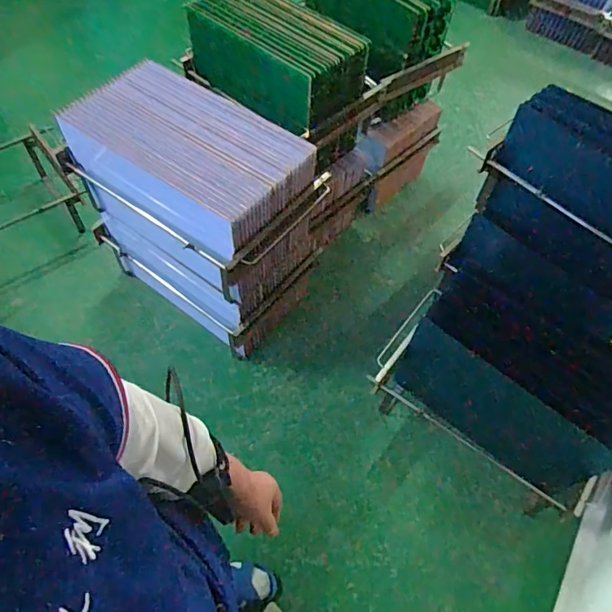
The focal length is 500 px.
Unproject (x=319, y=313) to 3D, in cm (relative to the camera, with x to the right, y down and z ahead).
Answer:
(5.0, 2.8, 187.6)

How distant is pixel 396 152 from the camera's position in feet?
6.326

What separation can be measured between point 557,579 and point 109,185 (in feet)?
5.412

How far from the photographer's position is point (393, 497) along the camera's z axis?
1.493m

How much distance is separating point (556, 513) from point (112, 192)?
1.550 meters

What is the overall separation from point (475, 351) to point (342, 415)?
18.93 inches

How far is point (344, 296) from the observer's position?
1.897 meters

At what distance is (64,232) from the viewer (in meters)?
1.912

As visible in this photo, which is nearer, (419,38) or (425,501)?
(425,501)

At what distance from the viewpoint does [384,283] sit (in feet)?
6.358

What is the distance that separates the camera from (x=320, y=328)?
6.018 ft

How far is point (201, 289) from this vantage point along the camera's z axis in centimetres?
165.6

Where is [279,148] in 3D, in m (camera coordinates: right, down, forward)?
(-0.069, -0.411, 1.313)

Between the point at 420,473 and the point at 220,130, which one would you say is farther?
the point at 420,473

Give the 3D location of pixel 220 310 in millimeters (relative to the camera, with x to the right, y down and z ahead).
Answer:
(-286, 16, 1692)

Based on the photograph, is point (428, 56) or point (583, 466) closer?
point (583, 466)

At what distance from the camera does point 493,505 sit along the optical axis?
1443 millimetres

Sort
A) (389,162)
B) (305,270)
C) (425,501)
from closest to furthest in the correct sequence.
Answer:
(425,501) → (305,270) → (389,162)

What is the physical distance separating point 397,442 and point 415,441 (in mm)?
59

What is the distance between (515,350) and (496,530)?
1.759 ft

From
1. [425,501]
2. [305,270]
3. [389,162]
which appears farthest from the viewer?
[389,162]

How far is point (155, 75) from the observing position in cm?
135.8

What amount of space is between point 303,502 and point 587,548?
0.804 metres
